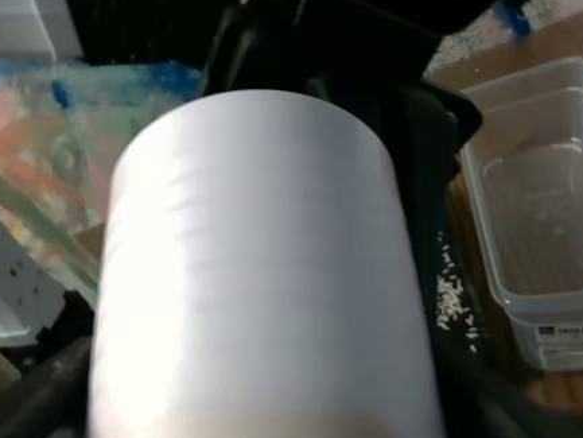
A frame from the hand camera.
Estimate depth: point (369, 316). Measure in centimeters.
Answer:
Roughly 7.4 cm.
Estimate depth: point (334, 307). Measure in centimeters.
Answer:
Roughly 7.1 cm.
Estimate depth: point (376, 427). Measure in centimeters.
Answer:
Roughly 6.7 cm.
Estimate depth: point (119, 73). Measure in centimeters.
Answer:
Roughly 87.8 cm.
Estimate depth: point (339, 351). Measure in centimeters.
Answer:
Roughly 6.9 cm.
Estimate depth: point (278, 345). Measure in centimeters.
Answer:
Roughly 6.7 cm.
